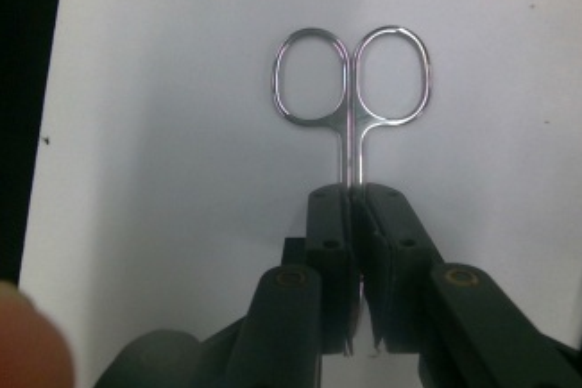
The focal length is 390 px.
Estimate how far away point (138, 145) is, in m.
0.110
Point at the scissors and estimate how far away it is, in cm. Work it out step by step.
Location: (350, 118)
Opposite edges: (300, 30), (396, 126)
Size in pixels = sqrt((396 - 300)^2 + (126 - 30)^2) = 136 px
Physical size: about 3.6 cm
Depth = focal length * physical size / size in pixels = 390 * 3.6 / 136 = 10.3 cm
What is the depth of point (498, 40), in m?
0.101
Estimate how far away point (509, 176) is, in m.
0.106
